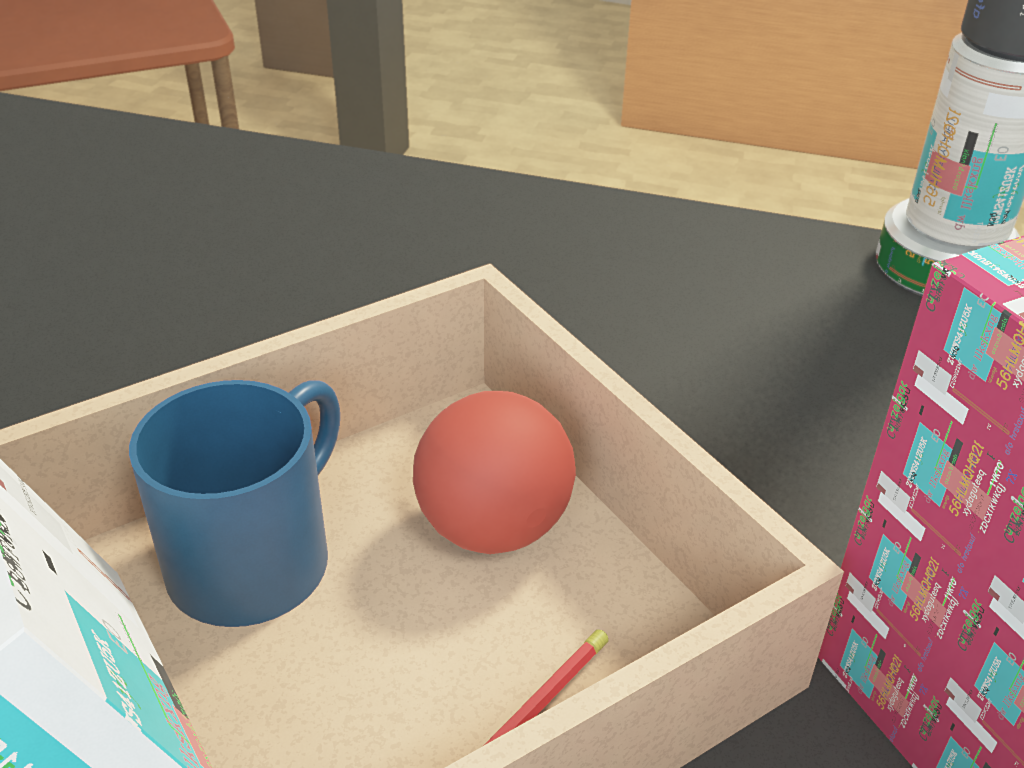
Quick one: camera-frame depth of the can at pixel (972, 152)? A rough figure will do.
65 centimeters
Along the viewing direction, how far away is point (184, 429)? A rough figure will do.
51 centimeters
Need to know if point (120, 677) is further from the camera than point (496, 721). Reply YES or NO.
NO
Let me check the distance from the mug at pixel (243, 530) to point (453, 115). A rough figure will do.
220 centimeters
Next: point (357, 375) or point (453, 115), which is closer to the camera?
point (357, 375)
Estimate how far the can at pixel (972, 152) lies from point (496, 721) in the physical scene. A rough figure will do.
44 centimeters
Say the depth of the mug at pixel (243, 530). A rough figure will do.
46 centimeters
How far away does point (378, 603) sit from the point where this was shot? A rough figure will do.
51 centimeters
